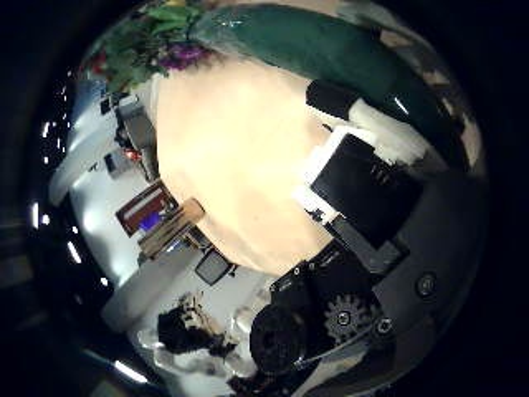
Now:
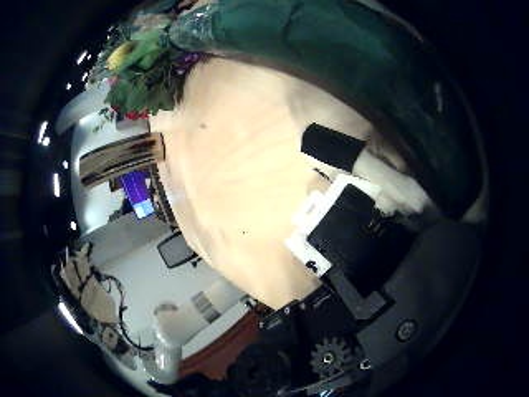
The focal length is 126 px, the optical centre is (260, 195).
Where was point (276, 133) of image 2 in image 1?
[297, 230]
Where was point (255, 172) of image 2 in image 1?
[291, 237]
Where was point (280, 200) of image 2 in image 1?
[301, 244]
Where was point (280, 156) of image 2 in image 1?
[299, 235]
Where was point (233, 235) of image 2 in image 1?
[282, 253]
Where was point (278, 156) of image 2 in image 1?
[298, 235]
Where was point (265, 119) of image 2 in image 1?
[292, 226]
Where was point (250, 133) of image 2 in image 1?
[287, 228]
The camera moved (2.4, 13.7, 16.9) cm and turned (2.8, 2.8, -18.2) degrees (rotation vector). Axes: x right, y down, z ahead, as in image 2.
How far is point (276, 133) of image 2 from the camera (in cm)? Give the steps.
Match in image 1: (297, 230)
Lens distortion: small
Without the rotation = (297, 230) rotated by (-2.8, -2.8, 18.2) degrees = (277, 245)
Disparity in y = 245 − 133 = 112 px
Pixels from centre = 245 − 195 = 50 px
Depth = (focal length × move down − pixels from centre × move ahead) ÷ disparity = (126 × 13.7 − 50 × 16.9) ÷ 112 = (1726.2 − 845) ÷ 112 = 881.2 ÷ 112 = 7.9 cm
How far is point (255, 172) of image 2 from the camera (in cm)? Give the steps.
Match in image 1: (291, 237)
Lens distortion: small
Without the rotation = (291, 237) rotated by (-2.8, -2.8, 18.2) degrees = (269, 250)
Disparity in y = 250 − 172 = 78 px
Pixels from centre = 250 − 195 = 55 px
Depth = (focal length × move down − pixels from centre × move ahead) ÷ disparity = (126 × 13.7 − 55 × 16.9) ÷ 78 = (1726.2 − 929.5) ÷ 78 = 796.7 ÷ 78 = 10.2 cm
